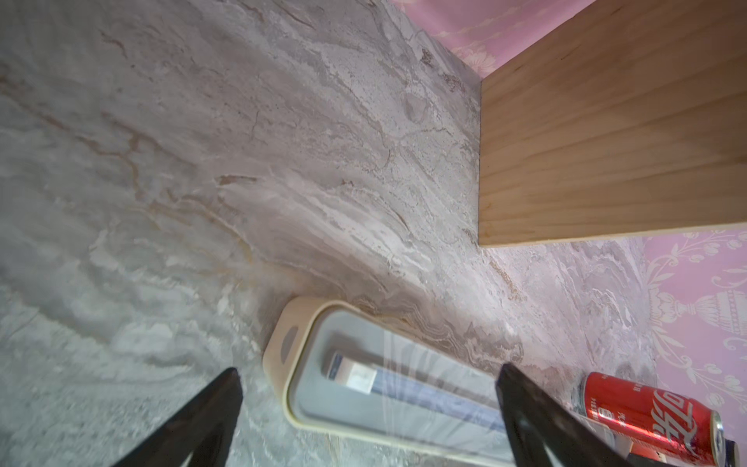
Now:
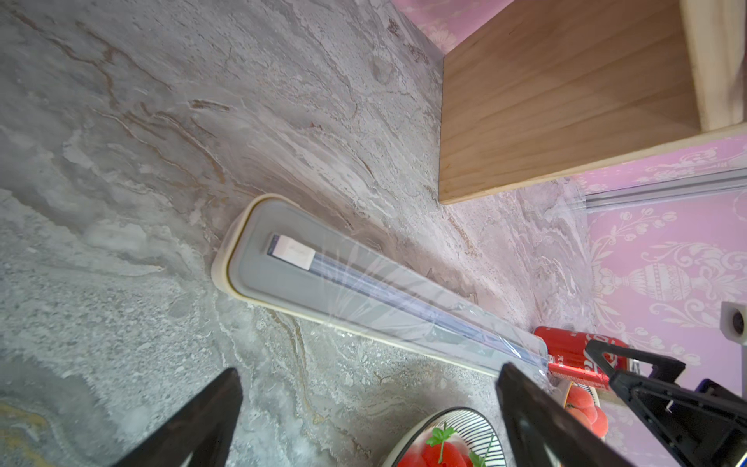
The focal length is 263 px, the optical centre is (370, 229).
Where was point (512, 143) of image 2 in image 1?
[570, 190]
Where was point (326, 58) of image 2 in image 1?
[356, 105]
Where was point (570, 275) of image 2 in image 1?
[624, 306]
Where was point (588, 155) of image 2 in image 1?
[676, 217]
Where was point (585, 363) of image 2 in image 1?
[654, 427]
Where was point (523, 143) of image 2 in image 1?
[583, 191]
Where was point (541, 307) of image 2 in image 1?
[593, 347]
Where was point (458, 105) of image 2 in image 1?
[500, 137]
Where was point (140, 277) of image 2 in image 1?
[167, 380]
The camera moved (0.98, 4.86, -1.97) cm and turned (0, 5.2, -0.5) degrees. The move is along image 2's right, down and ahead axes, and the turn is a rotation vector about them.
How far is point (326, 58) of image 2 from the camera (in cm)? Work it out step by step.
In image 1: (356, 105)
Lens distortion: small, but non-square pixels can throw off triangulation
Estimated depth ≈ 24.2 cm
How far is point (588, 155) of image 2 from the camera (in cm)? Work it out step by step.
In image 1: (676, 217)
Lens distortion: small
With the camera's turn undone = (676, 217) rotated by (0, -5.2, 0.5) degrees = (625, 220)
Parallax in y = 220 - 155 = 65 px
Pixels from centre = 220 - 229 = -9 px
Depth = (focal length × move down - pixels from centre × move ahead) / parallax = (263 × 4.86 - (-9) × (-1.97)) / 65 = (1278.18 - 17.73) / 65 = 1260.45 / 65 = 19.4 cm
